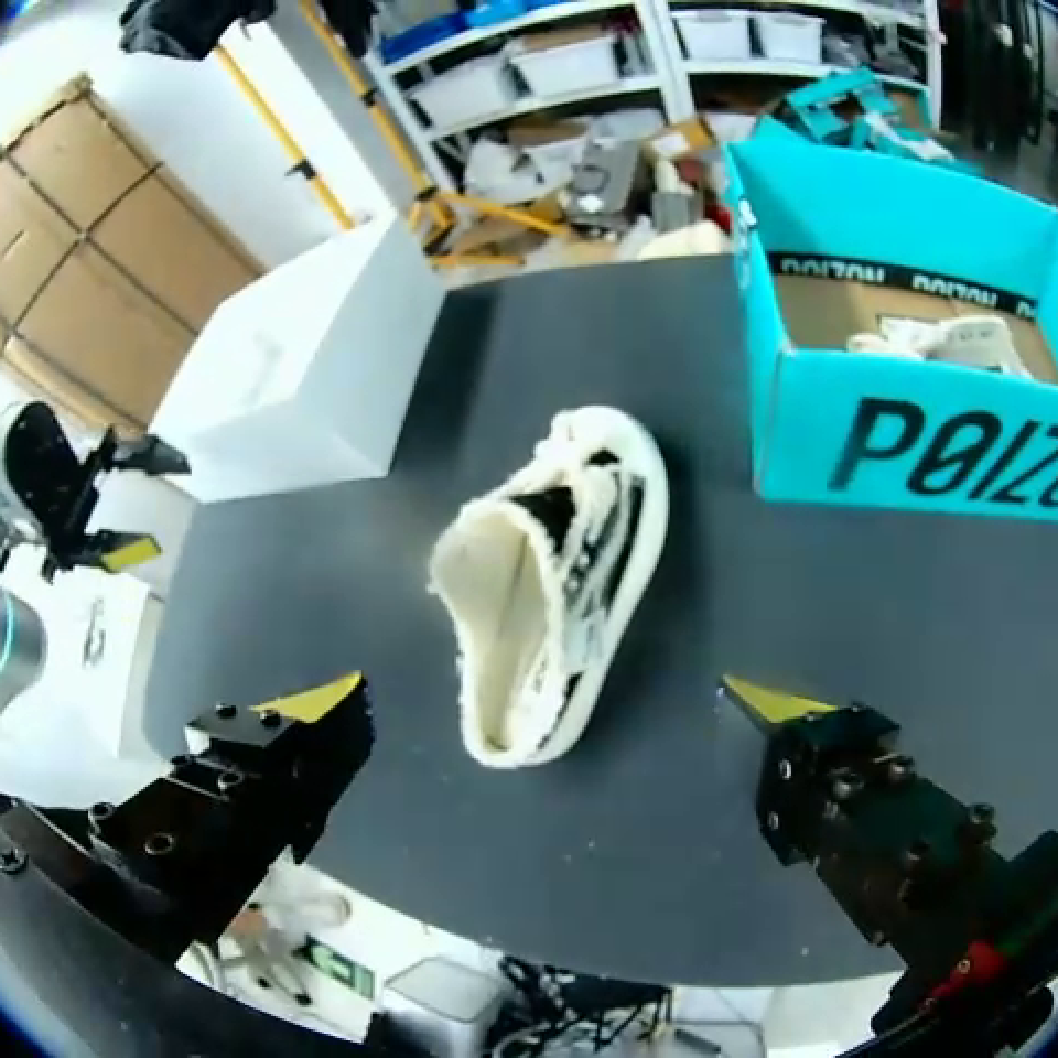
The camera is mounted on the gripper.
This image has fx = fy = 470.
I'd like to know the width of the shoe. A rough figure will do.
5 inches.

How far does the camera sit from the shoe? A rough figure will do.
9 inches.

